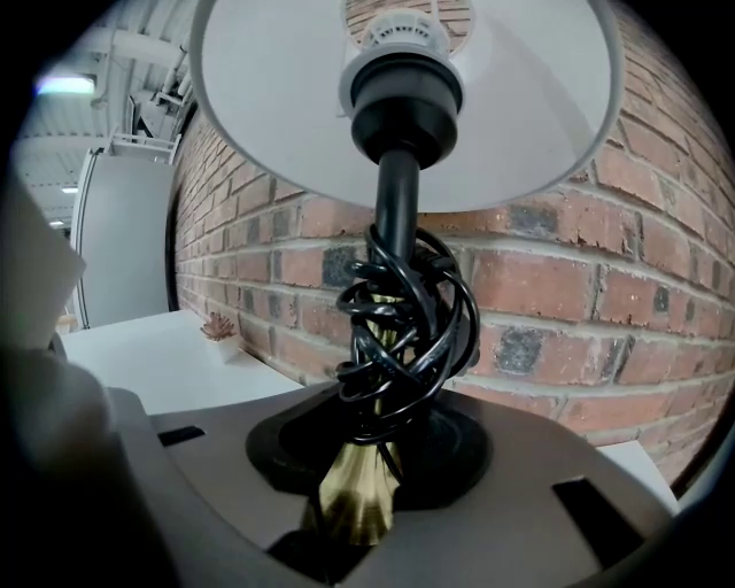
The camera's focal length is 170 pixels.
If I drew a straight line from the spot at pixel column 432, row 360 to the spot at pixel column 308, row 278, how long would it be in inches? Format: JSON
Answer:
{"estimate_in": 6.7}
Which object lies further away from the lens, the spot at pixel column 230, row 186 or the spot at pixel column 320, row 217? Format: JSON
Answer:
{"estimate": "spot at pixel column 230, row 186"}
How far is the spot at pixel column 293, row 322 to the spot at pixel column 320, row 217 in inches? Format: JSON
Answer:
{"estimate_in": 5.4}
Checking: how far is the spot at pixel column 308, row 278 from my camera right now in inches? Format: JSON
Answer:
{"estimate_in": 7.8}
What's the camera depth reading for the spot at pixel column 325, row 307 in inches? Format: JSON
Answer:
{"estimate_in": 7.6}
I'd like the distance from the camera to the spot at pixel column 293, row 322. I need it in inches. Format: JSON
Answer:
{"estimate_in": 8.7}
Could you tell me how far apart the spot at pixel column 393, row 418 and the spot at pixel column 325, row 307 really are in inches? Format: JSON
Answer:
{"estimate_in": 5.7}
Tell me if the spot at pixel column 432, row 360 is beyond 4 in from the camera. Format: JSON
Answer:
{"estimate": false}
